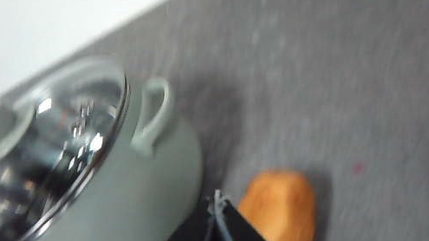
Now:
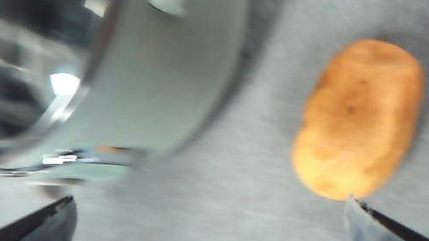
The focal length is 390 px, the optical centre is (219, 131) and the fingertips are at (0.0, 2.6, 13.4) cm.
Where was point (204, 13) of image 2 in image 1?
[168, 164]
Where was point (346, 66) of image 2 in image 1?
[256, 182]
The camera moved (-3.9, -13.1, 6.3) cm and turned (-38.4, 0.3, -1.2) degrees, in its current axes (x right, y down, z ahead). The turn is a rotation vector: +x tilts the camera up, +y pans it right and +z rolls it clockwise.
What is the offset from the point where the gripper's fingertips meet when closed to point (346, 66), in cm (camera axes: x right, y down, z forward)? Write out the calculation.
Match in image 1: (256, 182)
Lens distortion: small
Corrected for the turn = (256, 182) rotated by (38.4, -0.3, 1.2) degrees = (261, -102)
Disparity in y = -102 - 66 = -168 px
Pixels from centre = -102 - 131 = -233 px
Depth = (focal length * move down - pixels from centre * move ahead) / disparity = (390 * (-13.1) - (-233) * 6.3) / (-168) = (-5109 - (-1467.9)) / (-168) = -3641.1 / (-168) = 21.7 cm
Right of the camera = (x - centre x) * depth / focal length = (346 - 219) * 21.7 / 390 = 7.1 cm
Down from the camera = (y - centre y) * depth / focal length = (66 - 131) * 21.7 / 390 = -3.6 cm
From the fingertips = (right, down, depth) - fingertips = (7.1, -3.6, 21.7) - (0.0, 2.6, 13.4) = (7.1, -6.2, 8.3) cm
If I closed now, would that point be between the fingertips? no
